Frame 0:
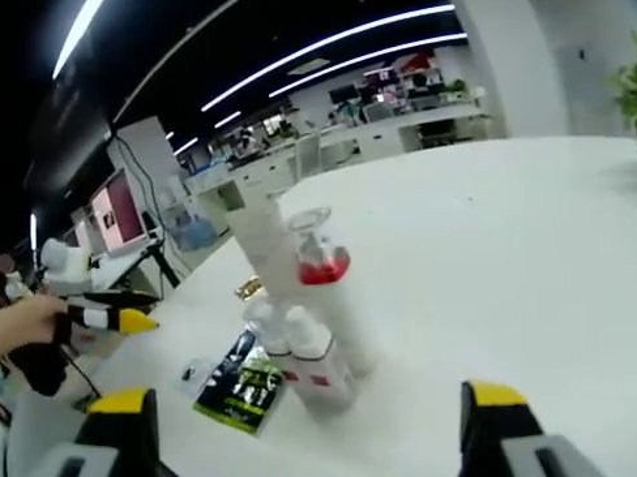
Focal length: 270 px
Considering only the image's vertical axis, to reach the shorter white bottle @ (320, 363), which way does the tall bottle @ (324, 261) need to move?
Down.
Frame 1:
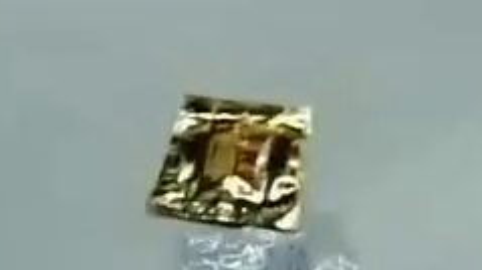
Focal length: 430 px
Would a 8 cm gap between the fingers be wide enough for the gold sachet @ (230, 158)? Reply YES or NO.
YES.
